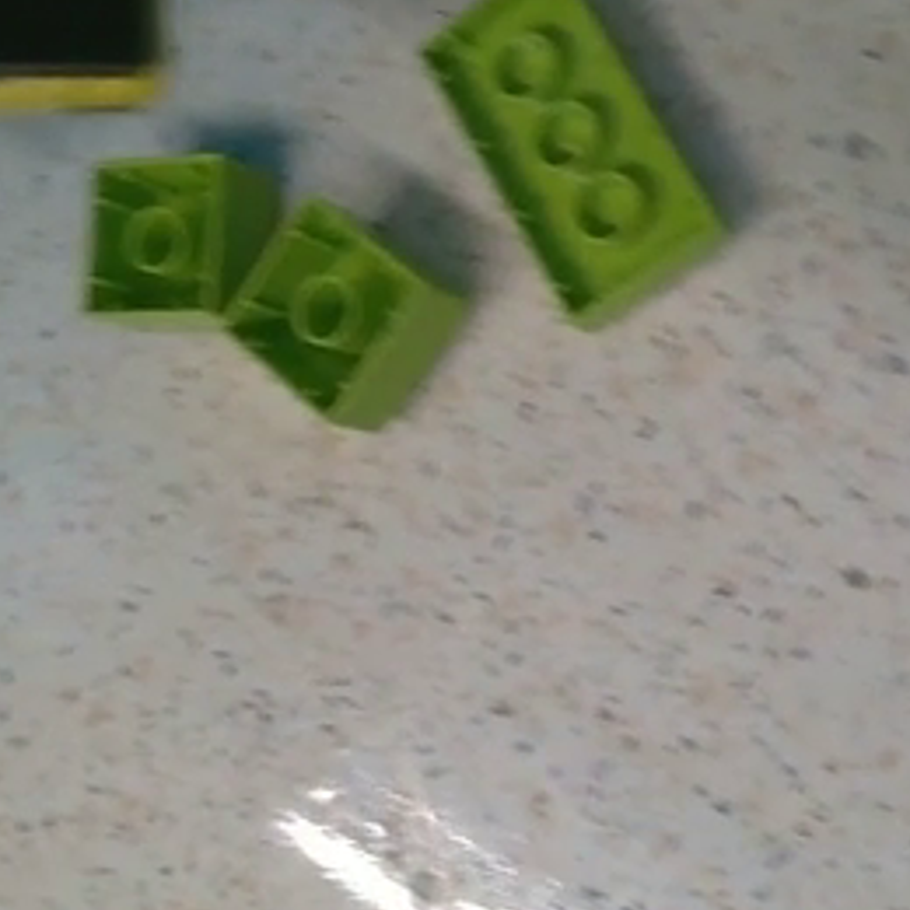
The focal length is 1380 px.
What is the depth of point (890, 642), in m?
0.231
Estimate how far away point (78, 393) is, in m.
0.303
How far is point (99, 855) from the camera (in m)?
0.296
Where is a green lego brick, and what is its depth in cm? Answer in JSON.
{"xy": [575, 148], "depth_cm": 24.8}
